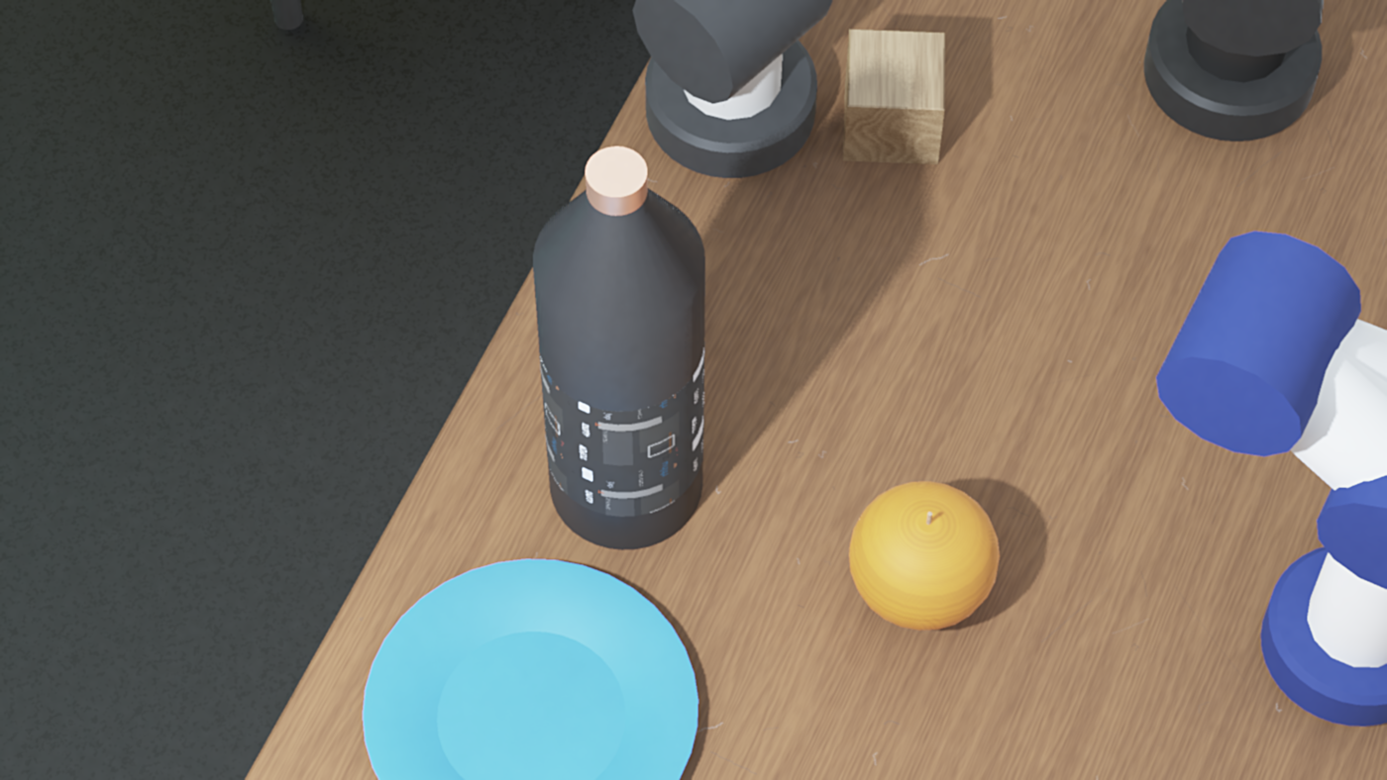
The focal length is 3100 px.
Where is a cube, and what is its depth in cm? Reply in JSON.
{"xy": [894, 96], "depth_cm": 184.8}
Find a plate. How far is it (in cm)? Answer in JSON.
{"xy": [531, 682], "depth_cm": 170.9}
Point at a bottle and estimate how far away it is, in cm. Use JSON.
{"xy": [621, 357], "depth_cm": 157.7}
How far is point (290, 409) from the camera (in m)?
2.78
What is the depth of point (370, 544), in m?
2.71
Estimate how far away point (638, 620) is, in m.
1.72
